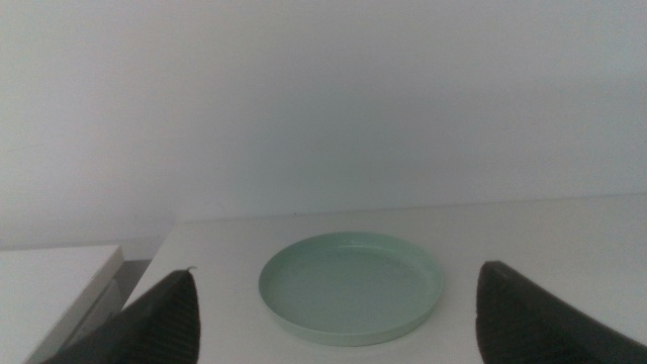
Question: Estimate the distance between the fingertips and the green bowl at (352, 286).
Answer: Something like 363 millimeters.

